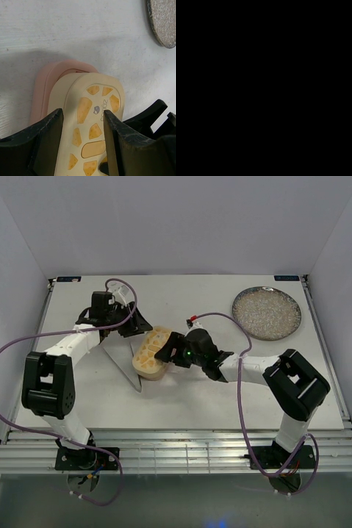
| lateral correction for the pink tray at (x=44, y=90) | left |
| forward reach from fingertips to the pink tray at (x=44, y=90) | 5 centimeters |
